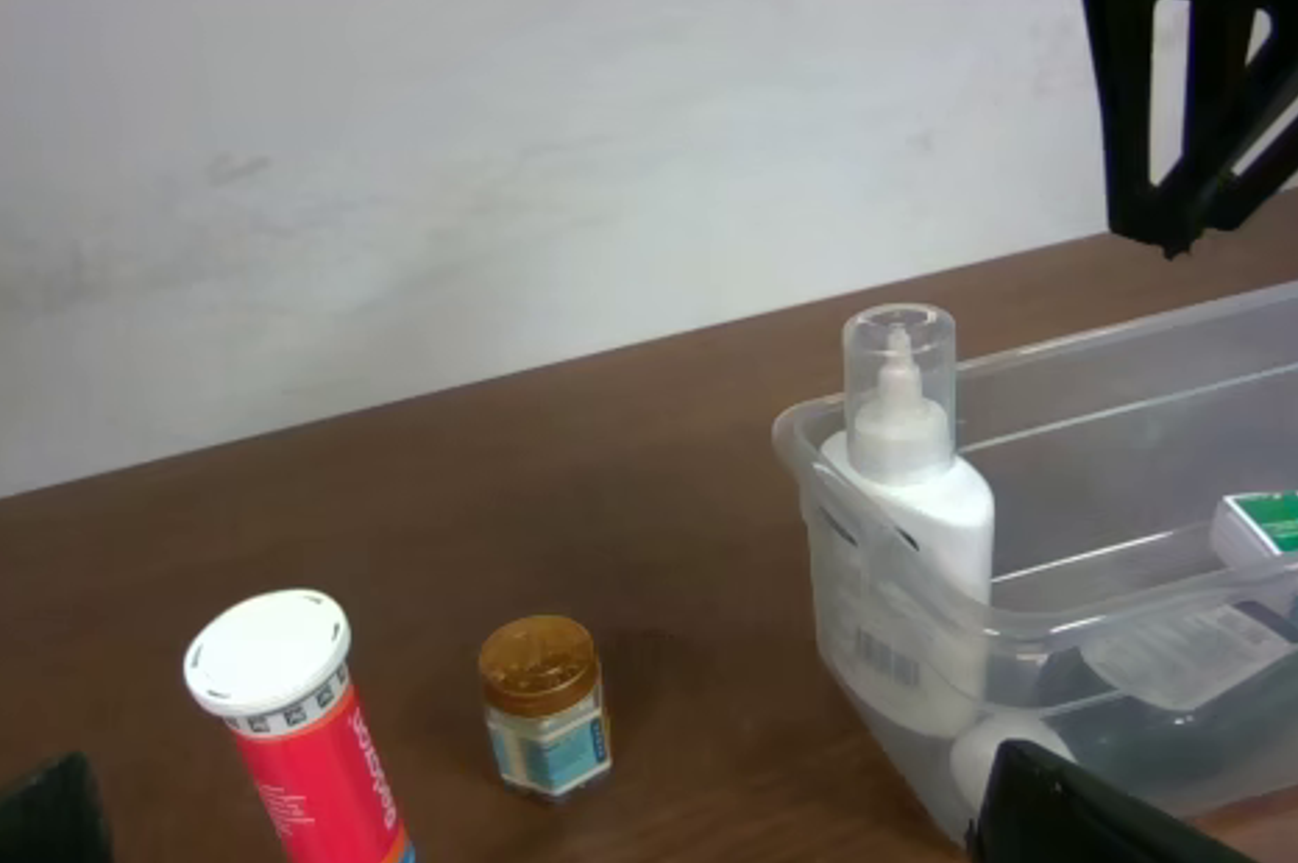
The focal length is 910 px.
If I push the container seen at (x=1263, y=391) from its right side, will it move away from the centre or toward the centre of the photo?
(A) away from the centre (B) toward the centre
B
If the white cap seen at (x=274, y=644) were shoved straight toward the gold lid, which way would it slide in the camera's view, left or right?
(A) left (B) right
B
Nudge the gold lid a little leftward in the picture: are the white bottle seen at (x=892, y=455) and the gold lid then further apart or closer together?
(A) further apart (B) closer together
A
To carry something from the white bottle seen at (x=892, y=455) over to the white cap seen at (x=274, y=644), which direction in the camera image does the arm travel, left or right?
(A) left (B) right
A
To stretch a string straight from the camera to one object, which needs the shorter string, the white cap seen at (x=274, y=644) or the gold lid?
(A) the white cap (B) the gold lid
A
